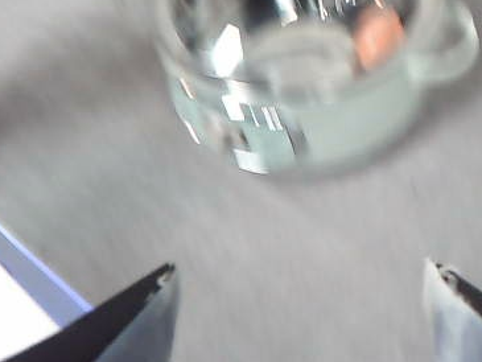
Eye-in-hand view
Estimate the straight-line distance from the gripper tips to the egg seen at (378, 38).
Estimated at 16.5 inches.
